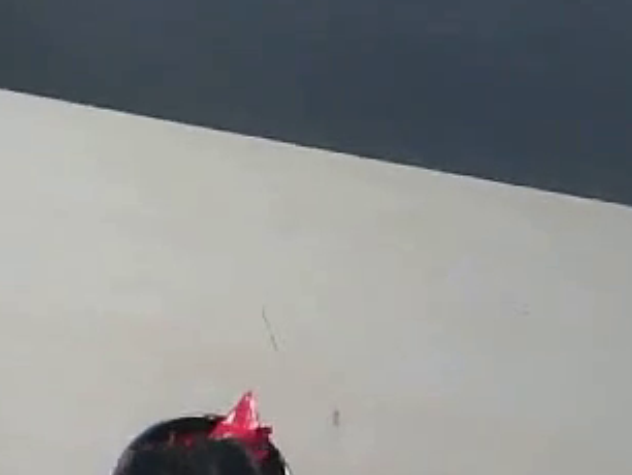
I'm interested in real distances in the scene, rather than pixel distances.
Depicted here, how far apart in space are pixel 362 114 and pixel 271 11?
0.432ft

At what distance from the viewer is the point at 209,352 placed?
1.617ft

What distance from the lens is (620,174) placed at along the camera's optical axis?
0.923 meters

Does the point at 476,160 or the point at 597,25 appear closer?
the point at 597,25

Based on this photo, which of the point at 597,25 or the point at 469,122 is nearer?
the point at 597,25

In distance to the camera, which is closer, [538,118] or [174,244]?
[174,244]

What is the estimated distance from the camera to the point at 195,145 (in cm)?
58.9

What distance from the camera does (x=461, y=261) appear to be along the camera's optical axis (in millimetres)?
551

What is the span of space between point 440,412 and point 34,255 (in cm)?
22.0

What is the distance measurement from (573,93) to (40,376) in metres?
0.545

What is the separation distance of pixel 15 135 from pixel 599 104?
49.5 centimetres

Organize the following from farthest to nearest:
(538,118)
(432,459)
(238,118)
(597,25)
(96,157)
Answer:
1. (238,118)
2. (538,118)
3. (597,25)
4. (96,157)
5. (432,459)

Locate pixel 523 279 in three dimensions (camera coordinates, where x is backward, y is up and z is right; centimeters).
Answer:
(-54.7, -2.2, 10.7)

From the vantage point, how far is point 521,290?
54.2 cm

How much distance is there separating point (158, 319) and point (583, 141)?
0.514 metres

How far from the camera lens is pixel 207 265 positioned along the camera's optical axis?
0.529 meters

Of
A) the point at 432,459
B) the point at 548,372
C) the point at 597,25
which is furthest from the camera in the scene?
the point at 597,25

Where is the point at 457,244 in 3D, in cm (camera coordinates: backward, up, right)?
(-55.9, -0.4, 7.5)

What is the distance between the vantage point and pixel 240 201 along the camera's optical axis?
1.847 ft

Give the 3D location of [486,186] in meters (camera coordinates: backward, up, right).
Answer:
(-0.591, 0.029, 0.095)

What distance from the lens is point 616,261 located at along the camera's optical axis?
0.563 metres

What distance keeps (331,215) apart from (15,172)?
0.179 meters

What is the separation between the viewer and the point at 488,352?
1.682ft
